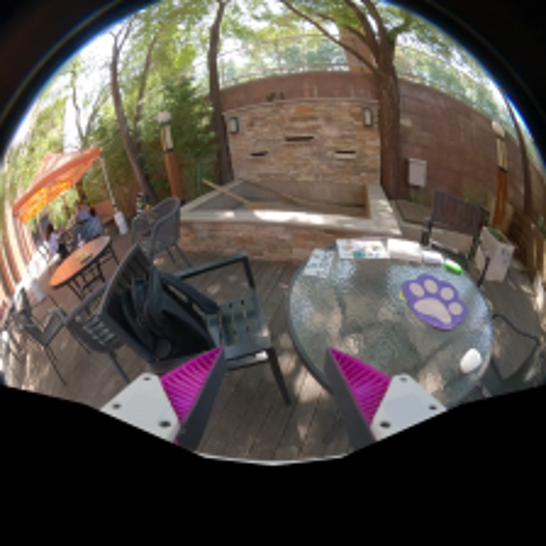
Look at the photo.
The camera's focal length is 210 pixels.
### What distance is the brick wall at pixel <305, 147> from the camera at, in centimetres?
295.6 cm

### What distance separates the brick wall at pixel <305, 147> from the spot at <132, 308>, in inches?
130.3 in

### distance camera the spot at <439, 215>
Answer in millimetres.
1305 mm

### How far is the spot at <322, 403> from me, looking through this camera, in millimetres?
1001 mm

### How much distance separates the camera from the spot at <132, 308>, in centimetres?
61.9 cm

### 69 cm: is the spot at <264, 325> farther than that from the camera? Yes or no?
Yes

